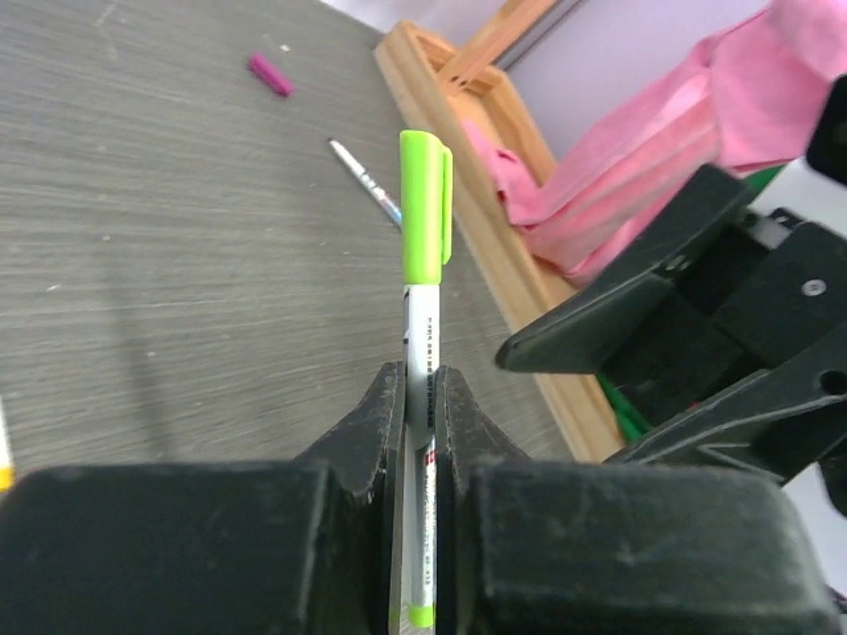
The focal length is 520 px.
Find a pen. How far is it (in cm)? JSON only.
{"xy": [342, 152], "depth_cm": 46.7}
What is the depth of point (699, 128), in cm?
46.2
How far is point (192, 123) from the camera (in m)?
0.361
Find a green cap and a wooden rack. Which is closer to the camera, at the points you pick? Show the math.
Green cap: at (425, 158), depth ≈ 13.9 cm
Wooden rack: at (433, 99), depth ≈ 55.9 cm
Compare the depths: 13.9 < 55.9
Closer to the camera: green cap
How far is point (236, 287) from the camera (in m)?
0.326
